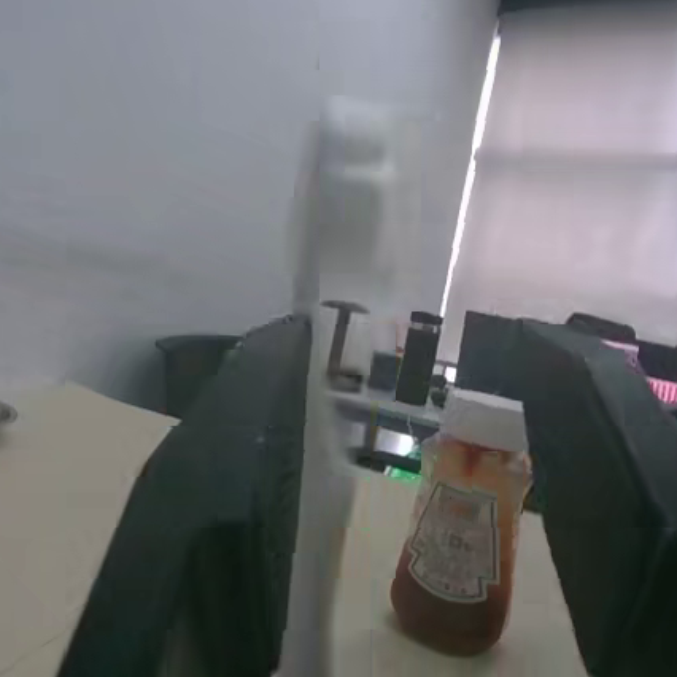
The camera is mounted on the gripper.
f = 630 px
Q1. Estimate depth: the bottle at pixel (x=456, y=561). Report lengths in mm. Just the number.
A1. 379

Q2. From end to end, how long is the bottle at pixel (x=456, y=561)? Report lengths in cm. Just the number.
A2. 15.7

